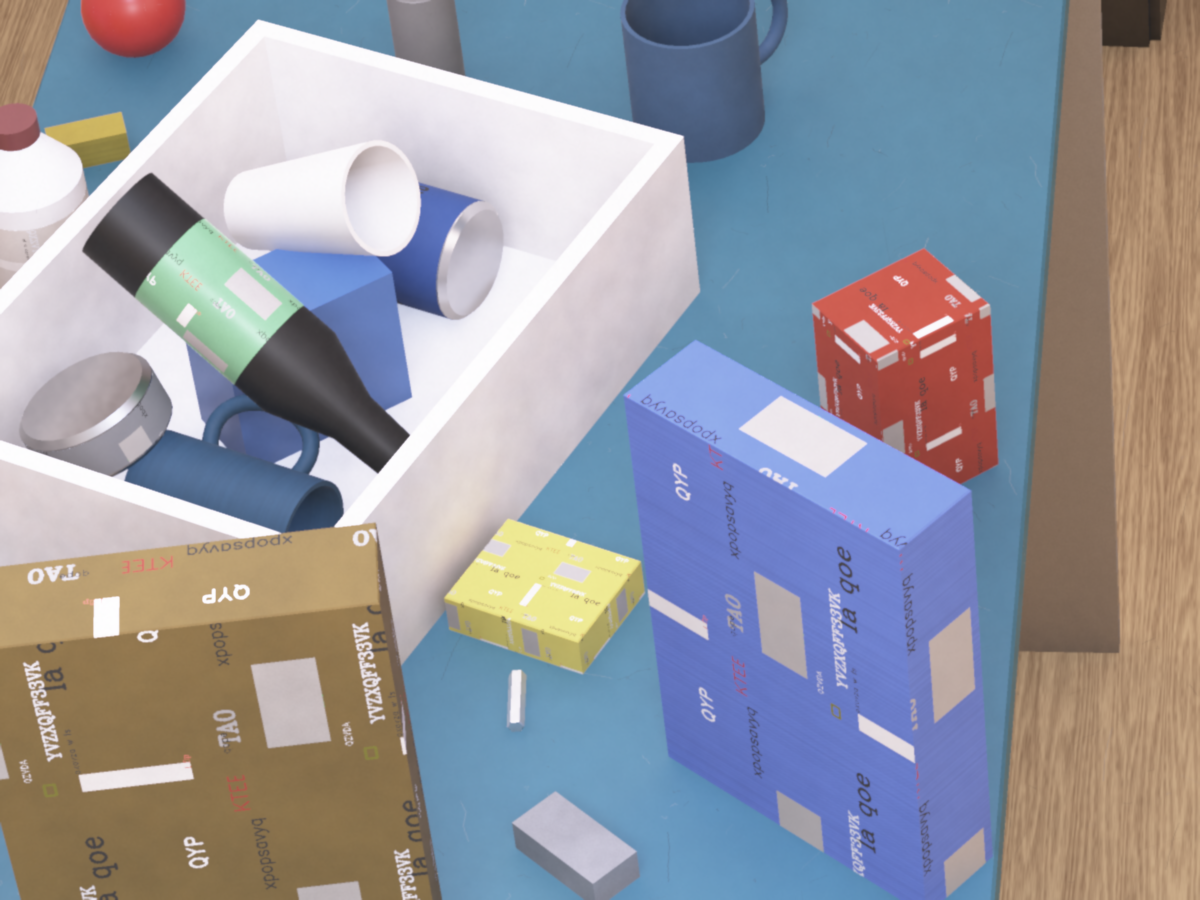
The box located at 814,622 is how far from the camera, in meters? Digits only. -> 2.35
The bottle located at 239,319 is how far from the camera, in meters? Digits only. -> 2.61
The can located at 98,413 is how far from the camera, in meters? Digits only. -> 2.64
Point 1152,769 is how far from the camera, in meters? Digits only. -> 3.56
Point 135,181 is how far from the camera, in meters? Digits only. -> 2.77
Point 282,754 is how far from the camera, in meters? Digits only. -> 2.29
